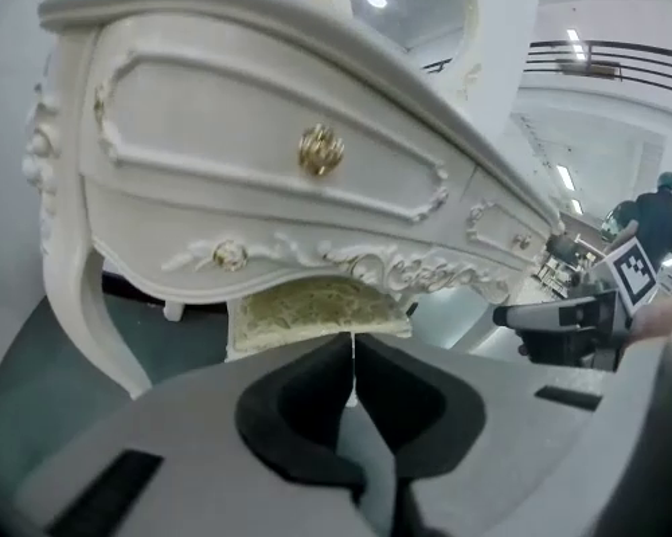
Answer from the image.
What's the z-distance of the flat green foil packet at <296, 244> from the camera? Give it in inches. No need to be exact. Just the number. not in view
